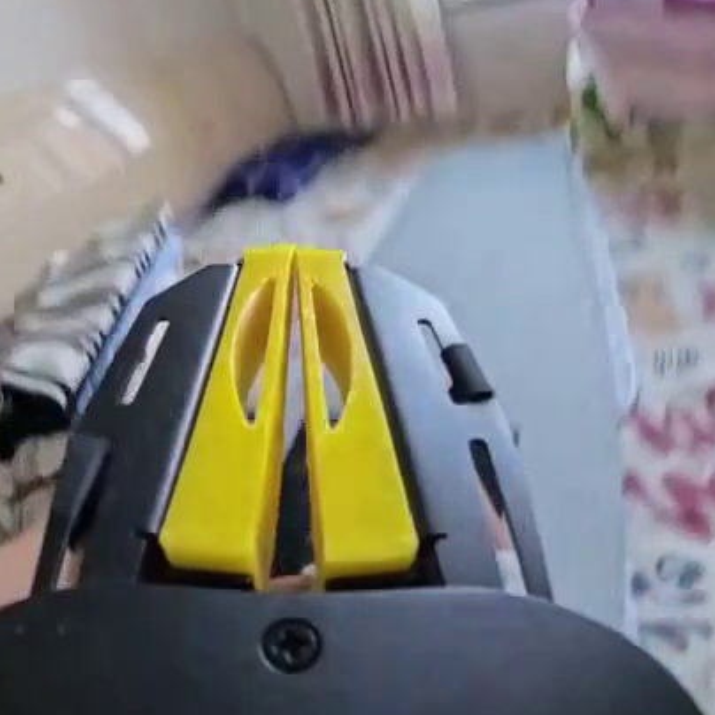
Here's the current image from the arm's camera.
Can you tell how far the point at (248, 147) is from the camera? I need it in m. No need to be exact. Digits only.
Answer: 2.7
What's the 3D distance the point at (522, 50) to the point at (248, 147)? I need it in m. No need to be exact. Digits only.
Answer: 1.7
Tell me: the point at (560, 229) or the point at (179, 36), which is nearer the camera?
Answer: point at (560, 229)
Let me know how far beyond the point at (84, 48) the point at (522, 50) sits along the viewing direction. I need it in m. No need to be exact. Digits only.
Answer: 0.5
